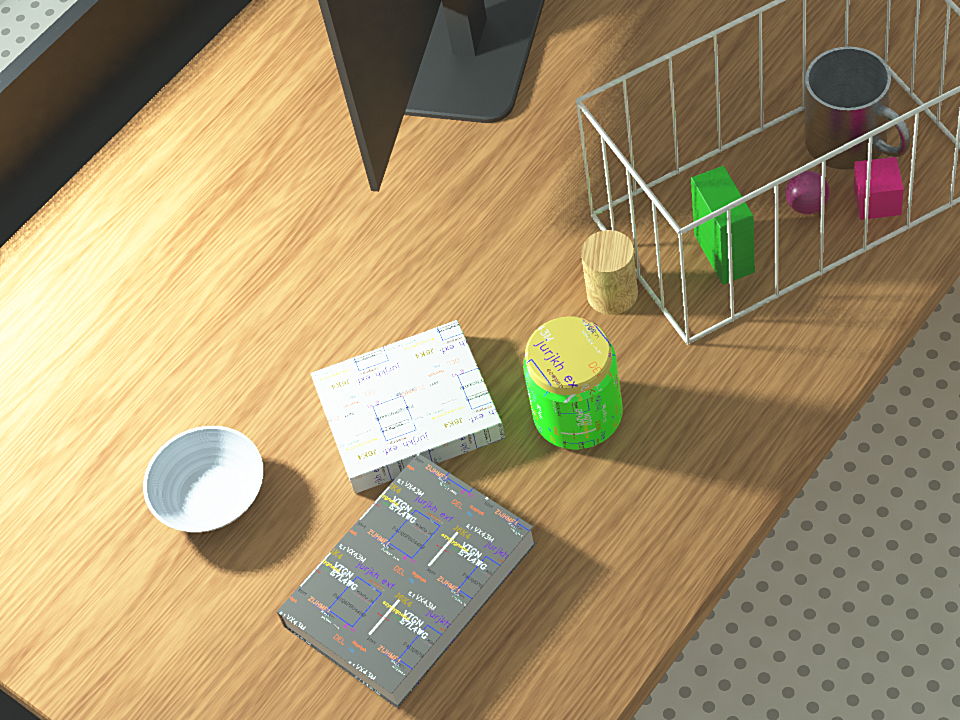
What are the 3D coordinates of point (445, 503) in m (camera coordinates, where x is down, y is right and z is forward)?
(0.129, -0.031, 1.776)

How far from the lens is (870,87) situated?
1967 millimetres

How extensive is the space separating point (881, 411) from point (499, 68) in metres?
1.043

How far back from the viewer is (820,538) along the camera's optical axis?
2.775 meters

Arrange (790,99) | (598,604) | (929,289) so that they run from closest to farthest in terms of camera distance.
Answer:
(598,604), (929,289), (790,99)

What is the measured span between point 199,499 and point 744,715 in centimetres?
106.7

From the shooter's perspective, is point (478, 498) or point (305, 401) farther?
point (305, 401)

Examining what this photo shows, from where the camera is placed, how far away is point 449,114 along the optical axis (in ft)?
6.766

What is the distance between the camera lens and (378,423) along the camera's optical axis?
1.837m

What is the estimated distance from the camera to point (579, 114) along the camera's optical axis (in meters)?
1.845

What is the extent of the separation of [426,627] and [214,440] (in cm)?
29.7

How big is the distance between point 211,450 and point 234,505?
6.2cm

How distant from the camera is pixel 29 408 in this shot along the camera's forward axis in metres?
1.933

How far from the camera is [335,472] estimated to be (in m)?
1.847

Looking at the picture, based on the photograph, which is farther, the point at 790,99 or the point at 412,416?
the point at 790,99

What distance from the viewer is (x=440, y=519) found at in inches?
69.61

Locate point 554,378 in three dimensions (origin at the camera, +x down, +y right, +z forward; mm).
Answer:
(16, 66, 1745)
